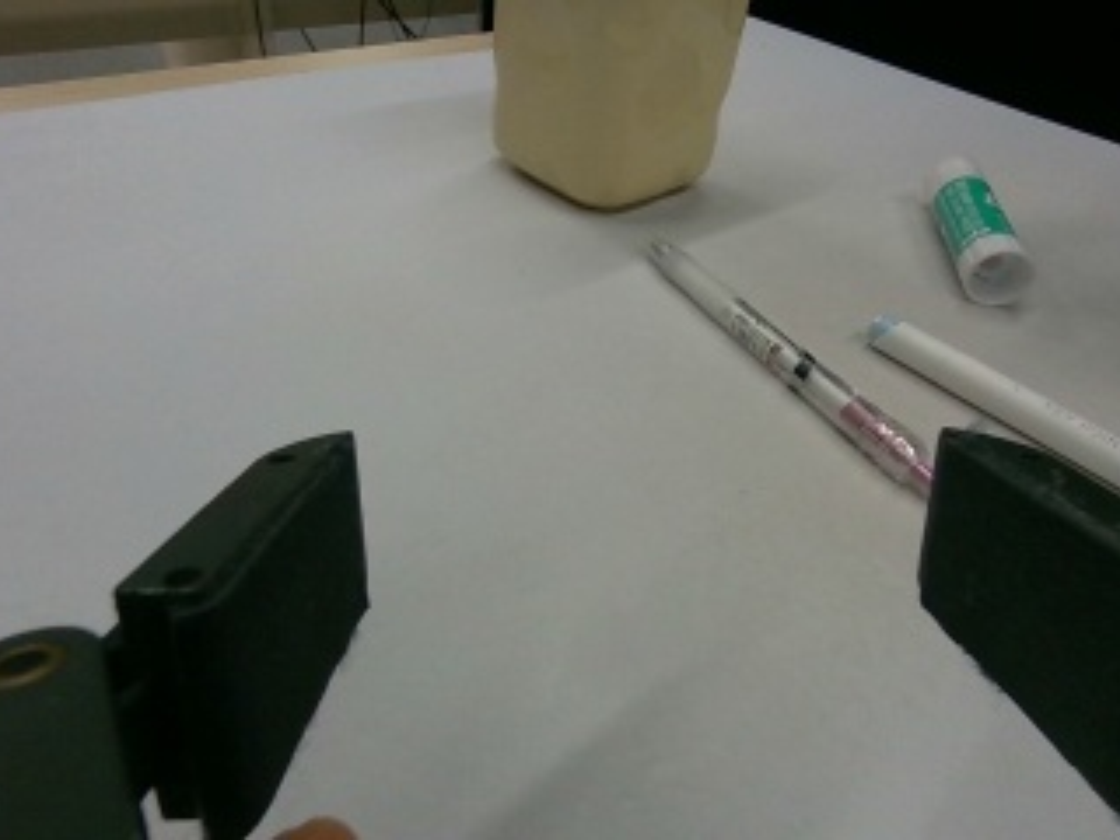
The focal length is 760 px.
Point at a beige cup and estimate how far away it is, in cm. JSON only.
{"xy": [614, 64], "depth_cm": 27.9}
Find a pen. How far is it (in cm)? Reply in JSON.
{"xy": [887, 442], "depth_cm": 22.3}
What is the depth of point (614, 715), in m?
0.155
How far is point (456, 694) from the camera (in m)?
0.154
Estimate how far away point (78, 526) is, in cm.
17.5
